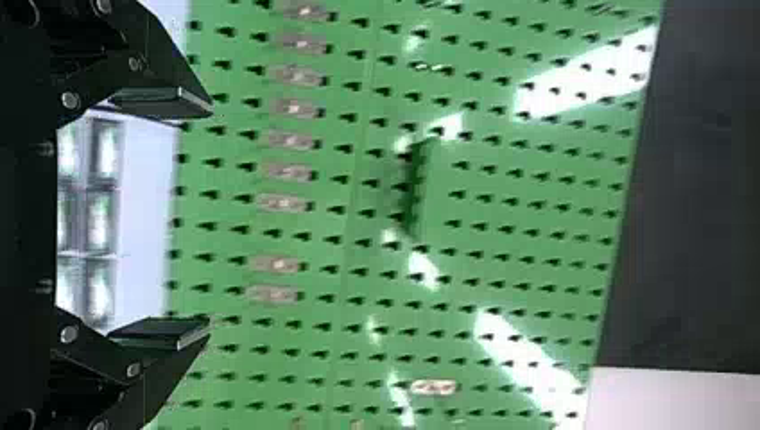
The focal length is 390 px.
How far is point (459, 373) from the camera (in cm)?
70.0
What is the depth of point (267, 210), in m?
0.618
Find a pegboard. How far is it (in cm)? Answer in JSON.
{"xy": [400, 190], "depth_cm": 64.9}
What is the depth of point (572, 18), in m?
0.657
